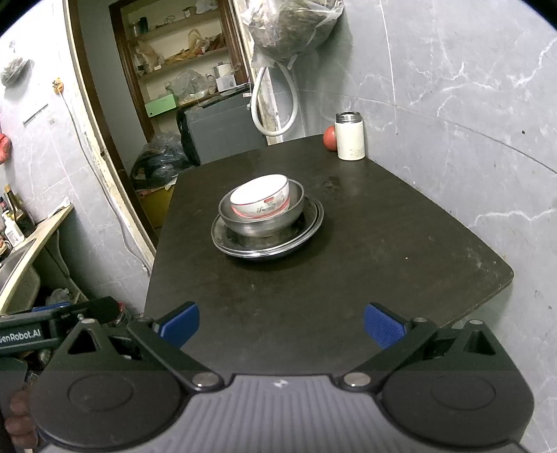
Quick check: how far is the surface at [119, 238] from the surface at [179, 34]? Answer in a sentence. distance from the surface at [119, 238] to the surface at [179, 34] is roughly 1.745 meters
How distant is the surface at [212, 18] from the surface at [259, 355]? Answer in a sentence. The distance from the surface at [259, 355] to the surface at [212, 18] is 2.383 meters.
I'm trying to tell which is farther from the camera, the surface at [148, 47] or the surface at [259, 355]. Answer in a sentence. Out of the surface at [148, 47] and the surface at [259, 355], the one further from the camera is the surface at [148, 47].
